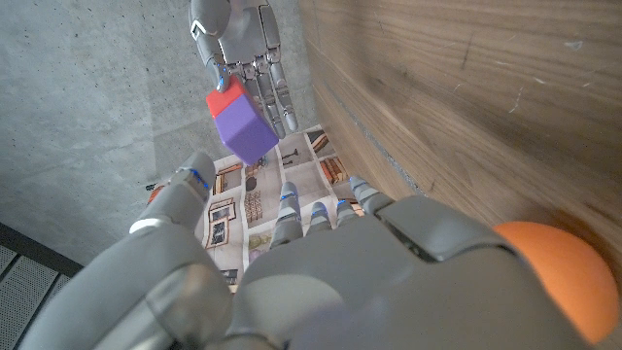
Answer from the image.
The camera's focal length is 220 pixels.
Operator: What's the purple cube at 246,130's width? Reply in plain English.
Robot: In reality, the purple cube at 246,130 is 0.055 m wide.
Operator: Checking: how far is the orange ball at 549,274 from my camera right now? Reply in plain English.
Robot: From the lens, the orange ball at 549,274 is about 0.130 m away.
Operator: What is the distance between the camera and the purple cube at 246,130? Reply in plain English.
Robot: The purple cube at 246,130 has a depth from the camera of 0.192 m.
